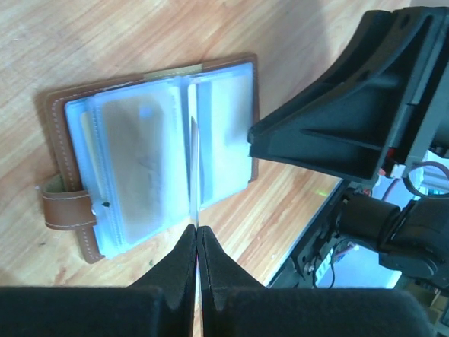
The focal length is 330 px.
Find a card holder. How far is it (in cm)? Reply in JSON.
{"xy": [122, 136], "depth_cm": 17.5}
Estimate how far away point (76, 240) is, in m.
0.194
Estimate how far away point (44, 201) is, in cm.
16.3
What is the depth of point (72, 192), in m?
0.174
